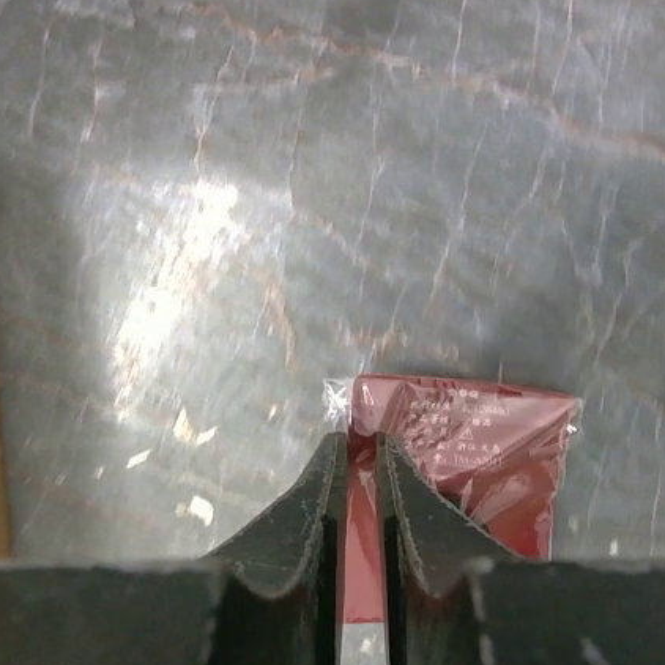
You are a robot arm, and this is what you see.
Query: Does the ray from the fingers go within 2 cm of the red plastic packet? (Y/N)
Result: N
